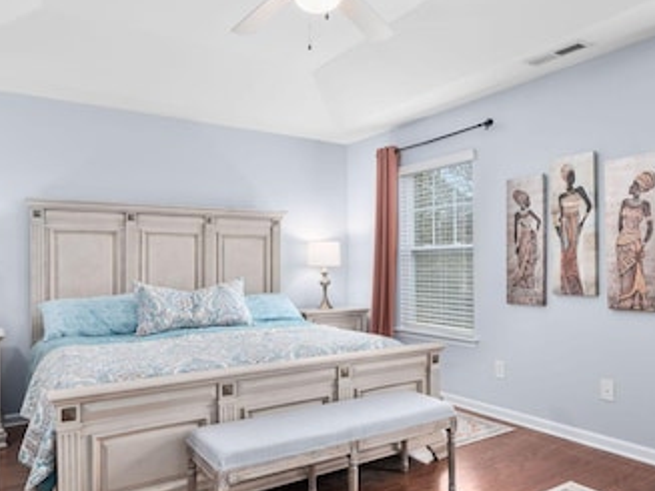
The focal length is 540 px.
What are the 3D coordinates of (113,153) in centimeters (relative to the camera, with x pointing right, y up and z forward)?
(-171, 72, 452)

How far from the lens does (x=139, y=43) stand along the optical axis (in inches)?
148

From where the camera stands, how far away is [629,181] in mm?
3159

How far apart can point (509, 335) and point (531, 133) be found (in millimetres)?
1464

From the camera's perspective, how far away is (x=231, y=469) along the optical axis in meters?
2.03

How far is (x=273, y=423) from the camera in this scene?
7.67 ft

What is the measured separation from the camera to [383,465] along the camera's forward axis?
9.93ft

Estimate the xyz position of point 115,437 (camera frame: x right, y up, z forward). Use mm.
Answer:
(-866, -797, 2207)

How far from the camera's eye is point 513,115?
397cm

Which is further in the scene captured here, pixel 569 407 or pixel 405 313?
pixel 405 313

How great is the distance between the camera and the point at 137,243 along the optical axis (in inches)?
175

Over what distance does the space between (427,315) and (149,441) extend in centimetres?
299

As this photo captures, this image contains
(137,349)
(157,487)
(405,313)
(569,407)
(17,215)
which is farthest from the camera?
(405,313)

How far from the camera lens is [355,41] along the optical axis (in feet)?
12.7

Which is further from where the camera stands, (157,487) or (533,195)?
(533,195)

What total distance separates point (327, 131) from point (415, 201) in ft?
3.63

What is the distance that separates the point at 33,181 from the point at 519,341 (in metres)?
3.81

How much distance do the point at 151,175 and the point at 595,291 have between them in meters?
3.55

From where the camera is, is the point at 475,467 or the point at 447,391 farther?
the point at 447,391

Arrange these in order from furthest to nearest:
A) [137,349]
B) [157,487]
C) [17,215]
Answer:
[17,215] → [137,349] → [157,487]

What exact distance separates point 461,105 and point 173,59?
2210 mm

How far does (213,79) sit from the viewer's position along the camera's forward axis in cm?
423

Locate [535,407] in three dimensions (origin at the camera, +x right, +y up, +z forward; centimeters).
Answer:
(148, -115, 367)
